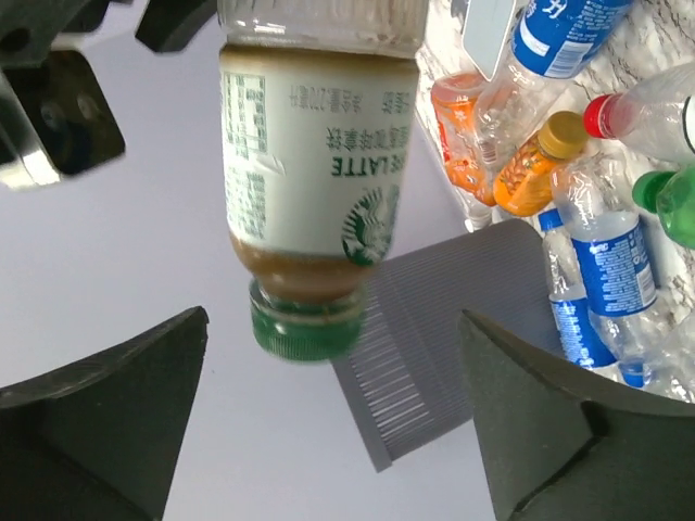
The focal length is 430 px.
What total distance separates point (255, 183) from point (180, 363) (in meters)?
0.059

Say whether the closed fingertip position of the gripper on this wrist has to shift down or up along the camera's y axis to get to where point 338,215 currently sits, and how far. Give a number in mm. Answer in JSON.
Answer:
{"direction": "up", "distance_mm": 32}

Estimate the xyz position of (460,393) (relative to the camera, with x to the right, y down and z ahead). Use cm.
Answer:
(11.6, 13.5, 45.0)

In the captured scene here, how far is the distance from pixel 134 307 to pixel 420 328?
0.485m

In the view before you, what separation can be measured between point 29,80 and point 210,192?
0.612 metres

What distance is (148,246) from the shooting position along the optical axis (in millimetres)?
705

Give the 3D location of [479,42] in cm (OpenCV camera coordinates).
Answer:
(13.8, -24.0, 45.4)

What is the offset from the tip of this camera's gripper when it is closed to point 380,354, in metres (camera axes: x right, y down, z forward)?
(0.039, 0.077, 0.313)

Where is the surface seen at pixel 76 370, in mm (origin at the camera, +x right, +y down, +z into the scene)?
(-59, 23, 91)

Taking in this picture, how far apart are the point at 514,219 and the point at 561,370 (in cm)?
51.7

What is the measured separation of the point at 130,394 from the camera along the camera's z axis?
3.84 inches

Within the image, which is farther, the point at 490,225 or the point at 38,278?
the point at 38,278

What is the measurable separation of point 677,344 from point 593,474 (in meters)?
0.395

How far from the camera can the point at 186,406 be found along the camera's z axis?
5.16 inches

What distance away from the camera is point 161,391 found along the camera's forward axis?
11.3cm

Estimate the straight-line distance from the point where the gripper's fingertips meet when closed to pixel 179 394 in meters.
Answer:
0.054

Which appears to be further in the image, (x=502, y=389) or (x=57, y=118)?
(x=57, y=118)

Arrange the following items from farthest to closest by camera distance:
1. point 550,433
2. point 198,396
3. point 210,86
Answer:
point 210,86 > point 198,396 > point 550,433

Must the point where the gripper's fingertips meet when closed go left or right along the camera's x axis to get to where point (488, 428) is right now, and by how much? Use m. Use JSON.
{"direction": "right", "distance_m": 0.045}

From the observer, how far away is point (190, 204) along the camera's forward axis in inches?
28.29

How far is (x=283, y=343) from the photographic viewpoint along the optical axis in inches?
5.10

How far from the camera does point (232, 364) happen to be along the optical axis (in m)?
0.693

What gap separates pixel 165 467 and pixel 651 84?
1.072 feet

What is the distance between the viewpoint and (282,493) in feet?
2.207

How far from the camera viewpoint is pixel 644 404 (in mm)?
68

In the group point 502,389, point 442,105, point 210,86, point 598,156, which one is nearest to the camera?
point 502,389

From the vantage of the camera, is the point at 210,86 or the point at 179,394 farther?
the point at 210,86
